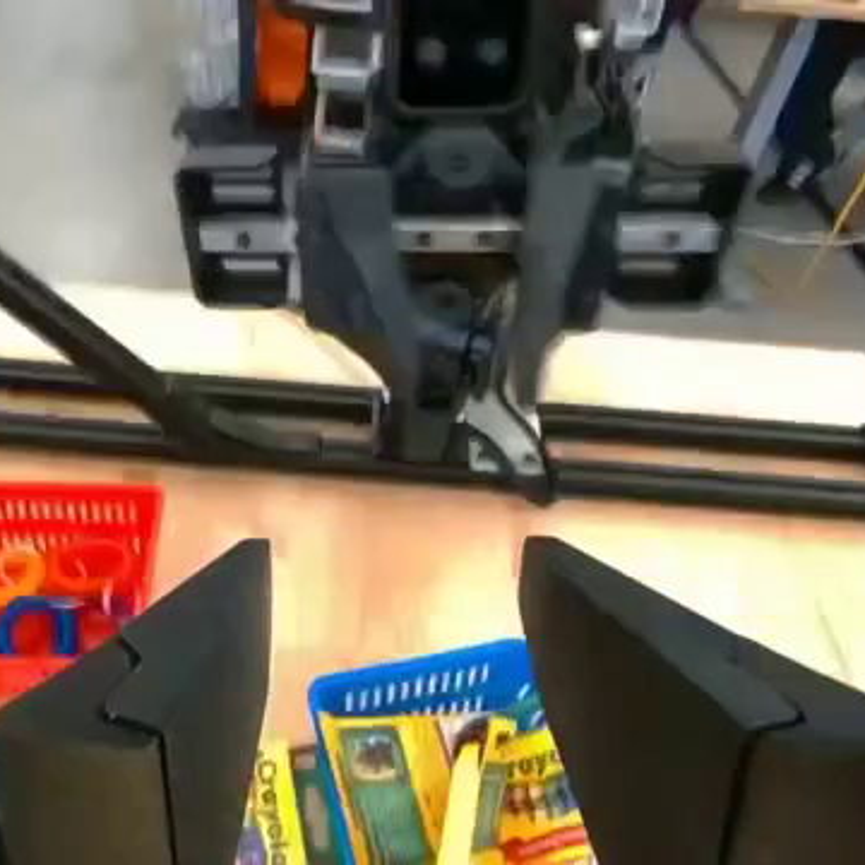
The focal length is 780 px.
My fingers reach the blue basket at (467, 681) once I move 62 mm right, 192 mm down and 220 mm forward.
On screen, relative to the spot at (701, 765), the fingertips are higher.
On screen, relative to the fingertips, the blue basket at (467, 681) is lower.
